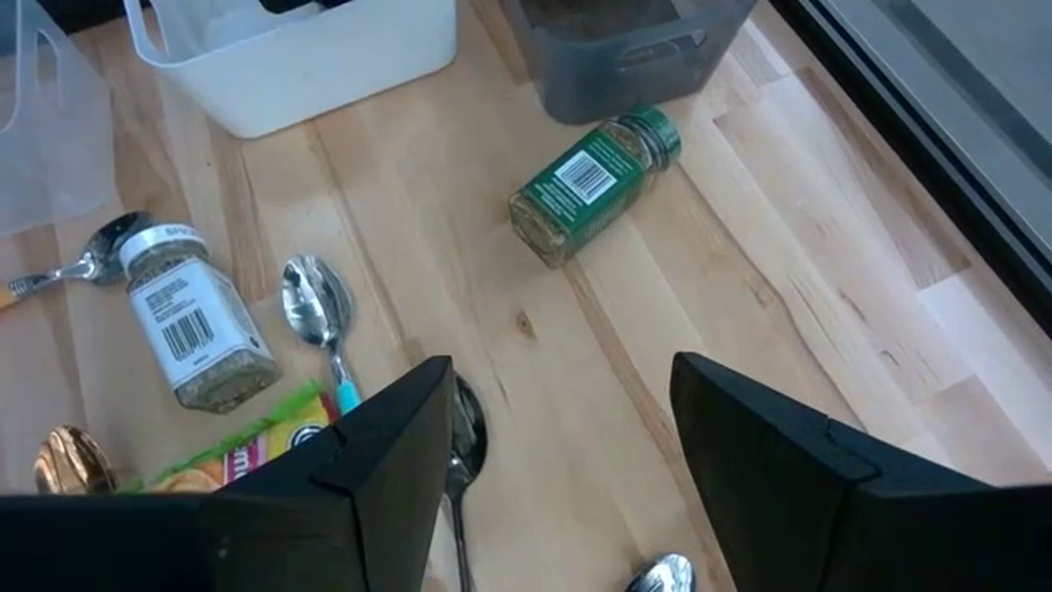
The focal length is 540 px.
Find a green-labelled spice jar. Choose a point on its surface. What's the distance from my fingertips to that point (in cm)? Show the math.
Where the fingertips would meet: pixel (574, 383), depth: about 10.9 cm
Green-labelled spice jar: pixel (590, 181), depth: about 30.7 cm
Ahead = object depth - fingertip depth = 30.7 - 10.9 = 19.8 cm
Right of the fingertips: about 2.8 cm
Down from the fingertips: about -8.2 cm
Distance = sqrt(ahead^2 + right^2 + down^2) = sqrt(19.8^2 + 2.8^2 + (-8.2)^2) = 21.6 cm
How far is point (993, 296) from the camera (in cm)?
32.0
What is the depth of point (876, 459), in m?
0.064
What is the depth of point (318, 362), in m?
0.320
